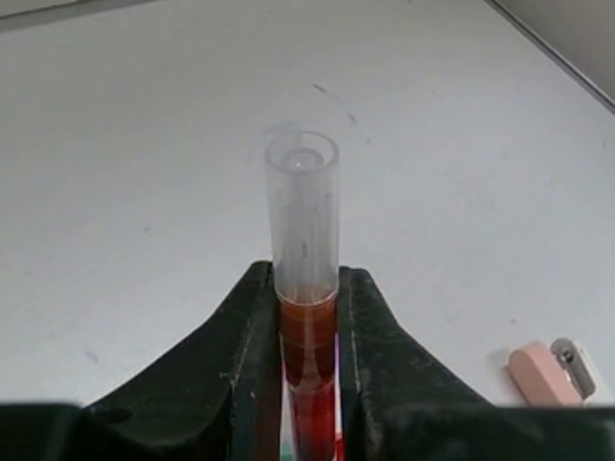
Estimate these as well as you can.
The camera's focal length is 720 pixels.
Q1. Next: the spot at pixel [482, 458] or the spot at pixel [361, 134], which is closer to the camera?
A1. the spot at pixel [482, 458]

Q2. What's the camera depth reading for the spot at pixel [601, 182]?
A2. approximately 554 millimetres

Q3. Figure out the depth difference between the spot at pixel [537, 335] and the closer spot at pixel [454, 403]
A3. approximately 356 millimetres

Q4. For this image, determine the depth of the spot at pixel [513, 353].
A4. approximately 399 millimetres

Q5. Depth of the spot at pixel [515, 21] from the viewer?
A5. approximately 707 millimetres

